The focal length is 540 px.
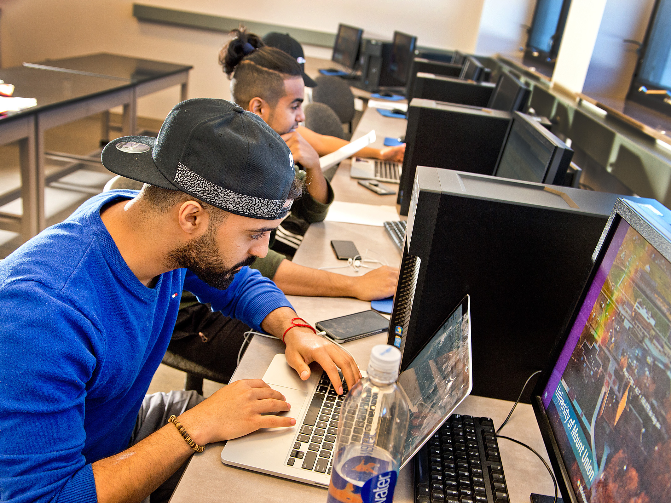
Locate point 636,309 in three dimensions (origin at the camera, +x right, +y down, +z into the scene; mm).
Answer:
(360, 69, 655)

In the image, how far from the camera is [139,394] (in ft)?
3.44

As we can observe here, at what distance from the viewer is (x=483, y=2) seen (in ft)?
16.8

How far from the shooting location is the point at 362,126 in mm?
3312

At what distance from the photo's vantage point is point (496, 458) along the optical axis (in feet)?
2.79

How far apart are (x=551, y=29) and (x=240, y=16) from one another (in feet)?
9.42

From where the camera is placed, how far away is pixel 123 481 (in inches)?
31.3

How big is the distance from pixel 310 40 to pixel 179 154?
4.89 meters

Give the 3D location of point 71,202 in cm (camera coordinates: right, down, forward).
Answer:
(-179, -33, 365)

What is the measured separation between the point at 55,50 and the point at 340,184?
15.2ft

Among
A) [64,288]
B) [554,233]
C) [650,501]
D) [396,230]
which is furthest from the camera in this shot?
[396,230]

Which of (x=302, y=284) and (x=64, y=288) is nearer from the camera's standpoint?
(x=64, y=288)

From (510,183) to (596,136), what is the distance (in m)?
1.57

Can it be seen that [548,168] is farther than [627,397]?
Yes

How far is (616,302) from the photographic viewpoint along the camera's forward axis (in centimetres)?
71

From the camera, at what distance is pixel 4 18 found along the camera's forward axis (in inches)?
14.4

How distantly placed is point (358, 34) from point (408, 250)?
14.0 feet

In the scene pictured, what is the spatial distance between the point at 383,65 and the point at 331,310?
383cm

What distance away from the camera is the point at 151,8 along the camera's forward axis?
522 cm

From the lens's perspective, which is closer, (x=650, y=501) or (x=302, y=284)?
(x=650, y=501)

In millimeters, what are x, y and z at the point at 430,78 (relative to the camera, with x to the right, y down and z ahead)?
(430, -782, 2463)

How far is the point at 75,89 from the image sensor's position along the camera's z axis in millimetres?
3159

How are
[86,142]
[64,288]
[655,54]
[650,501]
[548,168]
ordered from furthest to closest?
[86,142]
[655,54]
[548,168]
[64,288]
[650,501]
